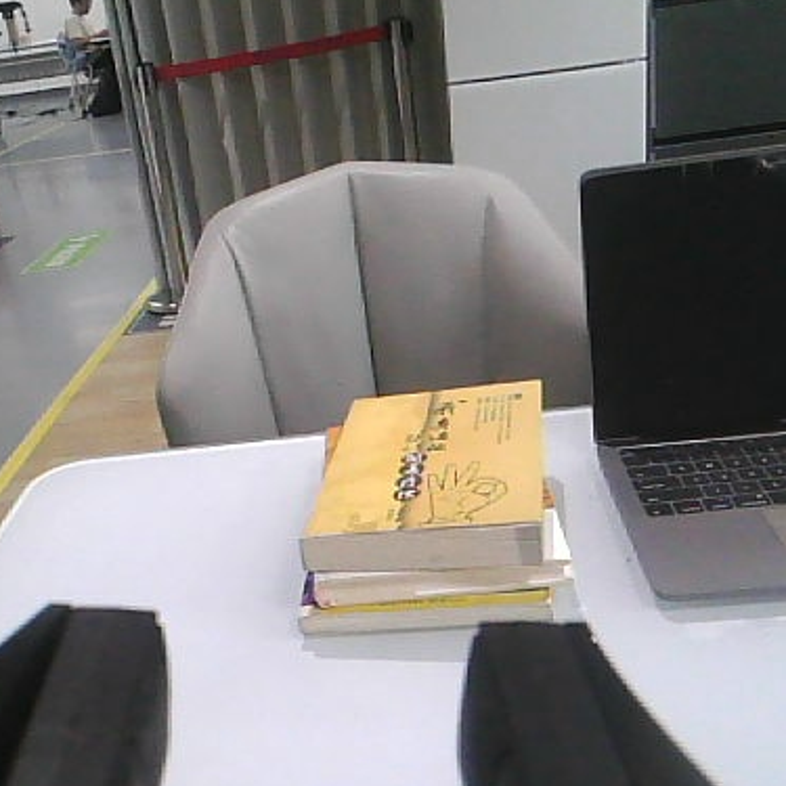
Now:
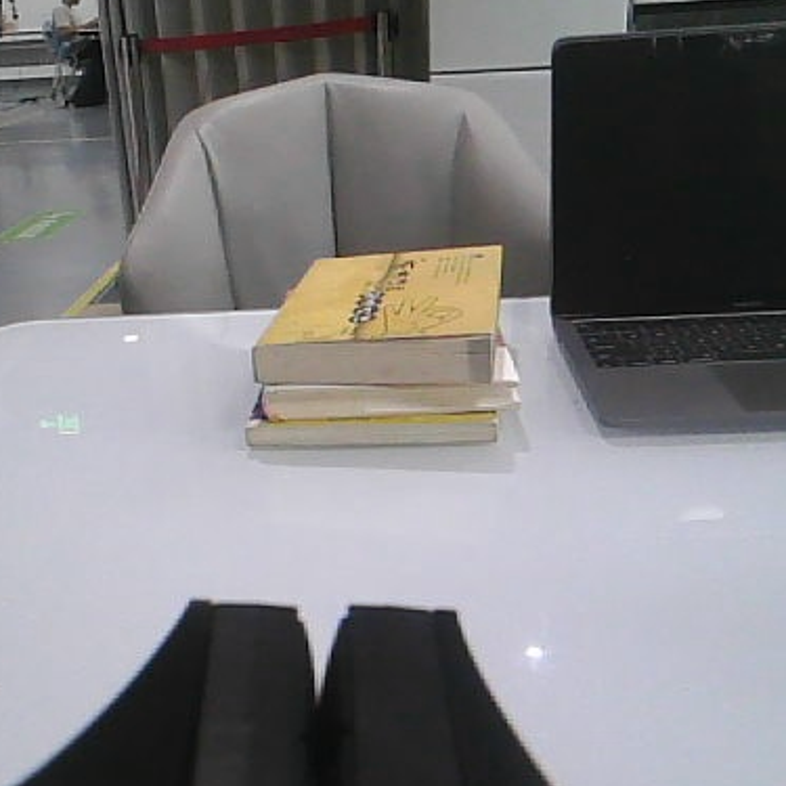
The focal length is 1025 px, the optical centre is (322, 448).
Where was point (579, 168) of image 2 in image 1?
[615, 298]
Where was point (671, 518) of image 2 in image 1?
[737, 727]
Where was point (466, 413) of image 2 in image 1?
[519, 591]
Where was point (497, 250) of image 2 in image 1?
[536, 387]
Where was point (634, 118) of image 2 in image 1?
[668, 246]
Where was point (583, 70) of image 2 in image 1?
[613, 198]
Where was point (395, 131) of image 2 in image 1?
[422, 219]
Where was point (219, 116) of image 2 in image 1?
[243, 218]
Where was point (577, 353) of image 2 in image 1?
[625, 493]
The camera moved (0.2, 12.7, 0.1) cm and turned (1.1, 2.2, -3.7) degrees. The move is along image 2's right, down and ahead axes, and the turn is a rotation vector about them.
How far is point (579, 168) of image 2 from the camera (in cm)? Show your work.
In image 1: (615, 298)
Lens distortion: small
Corrected for the turn = (615, 298) rotated by (-1.1, -2.2, 3.7) degrees = (581, 337)
Shift in y = 337 - 168 = 169 px
Pixels from centre = 337 - 448 = -111 px
Depth = (focal length · move down - pixels from centre · move ahead) / shift = (1025 · 12.7 - (-111) · 0.1) / 169 = (13017.5 - (-11.1)) / 169 = 13028.6 / 169 = 77.1 cm
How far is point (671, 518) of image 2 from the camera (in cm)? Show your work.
In image 1: (737, 727)
Lens distortion: small
Corrected for the turn = (737, 727) rotated by (-1.1, -2.2, 3.7) degrees = (675, 769)
Shift in y = 769 - 518 = 251 px
Pixels from centre = 769 - 448 = 321 px
Depth = (focal length · move down - pixels from centre · move ahead) / shift = (1025 · 12.7 - 321 · 0.1) / 251 = (13017.5 - 32.1) / 251 = 12985.4 / 251 = 51.7 cm
